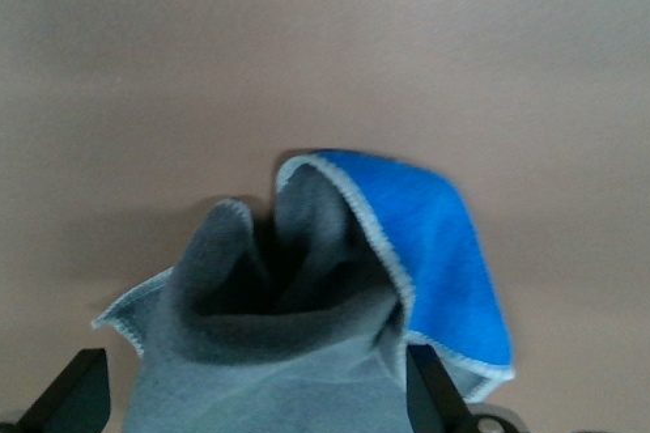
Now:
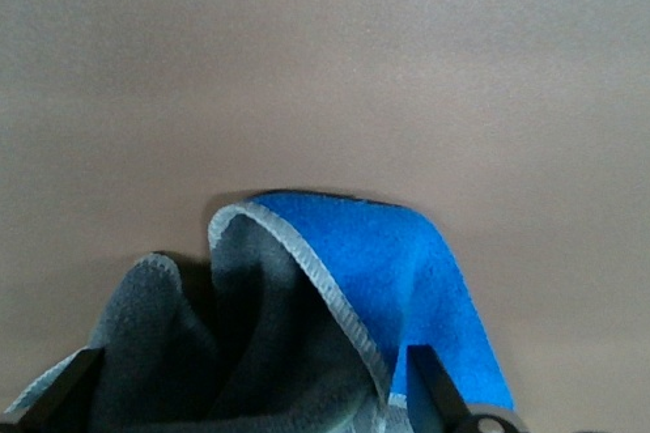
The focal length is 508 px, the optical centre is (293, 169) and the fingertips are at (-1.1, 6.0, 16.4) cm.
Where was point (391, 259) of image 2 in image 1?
[420, 206]
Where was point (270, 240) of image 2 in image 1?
[326, 185]
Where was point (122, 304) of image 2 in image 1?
[203, 232]
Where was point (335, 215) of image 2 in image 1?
[378, 169]
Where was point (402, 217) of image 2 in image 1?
[430, 177]
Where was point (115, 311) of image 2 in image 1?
[197, 237]
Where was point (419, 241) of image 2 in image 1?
[442, 197]
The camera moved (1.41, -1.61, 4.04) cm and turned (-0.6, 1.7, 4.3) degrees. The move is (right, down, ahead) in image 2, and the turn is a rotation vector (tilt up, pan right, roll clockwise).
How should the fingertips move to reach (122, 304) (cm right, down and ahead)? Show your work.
Same point in image 1: (203, 232)
Lens distortion: small
Corrected for the turn = (203, 232) rotated by (0.6, -1.7, -4.3) degrees = (192, 234)
Disparity in x = 192 - 122 = 70 px
Pixels from centre = 192 - 293 = -101 px
Depth = (focal length * move right - pixels from centre * move ahead) / disparity = (508 * 1.41 - (-101) * 4.04) / 70 = (716.28 - (-408.04)) / 70 = 1124.32 / 70 = 16.1 cm
Right of the camera = (x - centre x) * depth / focal length = (122 - 293) * 16.1 / 508 = -5.4 cm
Down from the camera = (y - centre y) * depth / focal length = (304 - 169) * 16.1 / 508 = 4.3 cm
Offset = (right, down, depth) - fingertips = (-5.4, 4.3, 16.1) - (-1.1, 6.0, 16.4) = (-4.3, -1.7, -0.3) cm
Between the fingers? maybe
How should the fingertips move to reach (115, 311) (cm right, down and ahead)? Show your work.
Same point in image 1: (197, 237)
Lens distortion: small
Corrected for the turn = (197, 237) rotated by (0.6, -1.7, -4.3) degrees = (187, 240)
Disparity in x = 187 - 115 = 72 px
Pixels from centre = 187 - 293 = -106 px
Depth = (focal length * move right - pixels from centre * move ahead) / disparity = (508 * 1.41 - (-106) * 4.04) / 72 = (716.28 - (-428.24)) / 72 = 1144.52 / 72 = 15.9 cm
Right of the camera = (x - centre x) * depth / focal length = (115 - 293) * 15.9 / 508 = -5.6 cm
Down from the camera = (y - centre y) * depth / focal length = (311 - 169) * 15.9 / 508 = 4.4 cm
Offset = (right, down, depth) - fingertips = (-5.6, 4.4, 15.9) - (-1.1, 6.0, 16.4) = (-4.5, -1.6, -0.5) cm
Between the fingers? maybe
